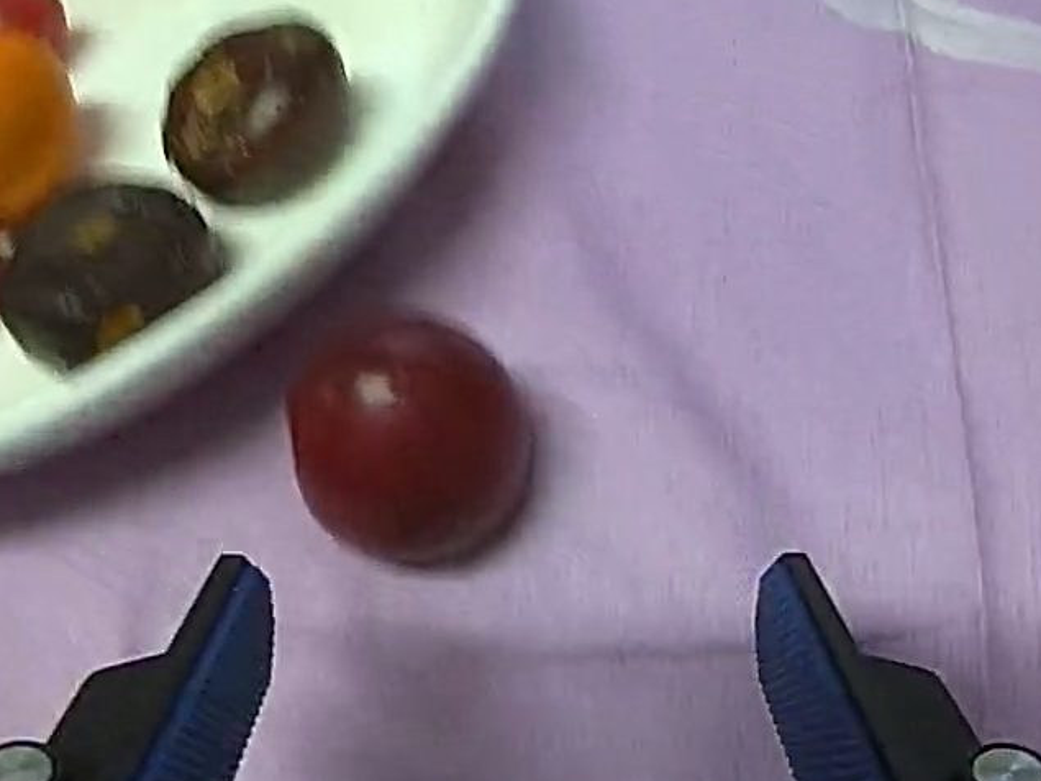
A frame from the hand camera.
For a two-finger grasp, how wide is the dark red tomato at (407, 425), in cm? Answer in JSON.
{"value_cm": 3.6}
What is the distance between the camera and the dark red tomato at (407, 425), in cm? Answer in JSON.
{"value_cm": 14.3}
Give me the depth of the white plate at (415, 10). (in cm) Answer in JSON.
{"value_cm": 23.5}
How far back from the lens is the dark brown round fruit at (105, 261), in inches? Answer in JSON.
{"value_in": 6.6}
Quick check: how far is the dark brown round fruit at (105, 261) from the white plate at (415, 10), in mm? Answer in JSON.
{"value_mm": 104}
